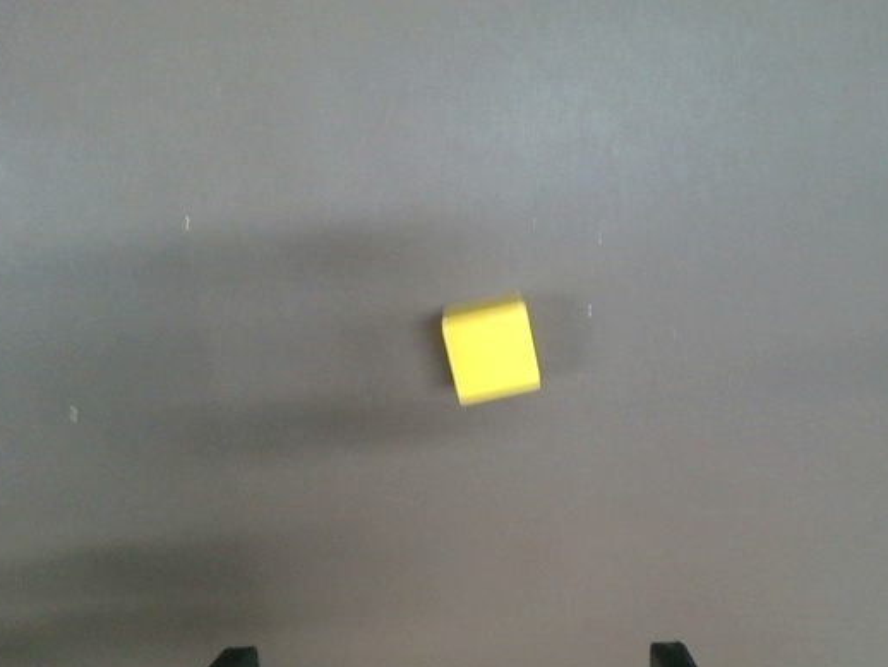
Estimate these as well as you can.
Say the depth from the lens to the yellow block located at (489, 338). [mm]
388 mm
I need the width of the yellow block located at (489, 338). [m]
0.049 m
